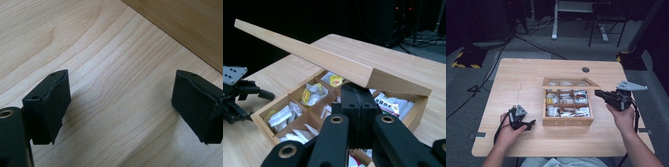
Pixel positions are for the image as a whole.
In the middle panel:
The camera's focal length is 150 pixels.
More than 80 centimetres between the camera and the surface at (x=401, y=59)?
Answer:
No.
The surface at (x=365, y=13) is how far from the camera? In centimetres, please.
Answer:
161
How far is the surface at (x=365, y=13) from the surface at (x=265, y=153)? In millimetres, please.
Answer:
1653
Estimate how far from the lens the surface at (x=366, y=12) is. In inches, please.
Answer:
63
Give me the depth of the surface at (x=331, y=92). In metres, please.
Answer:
0.30
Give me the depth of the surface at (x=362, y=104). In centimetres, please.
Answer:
8
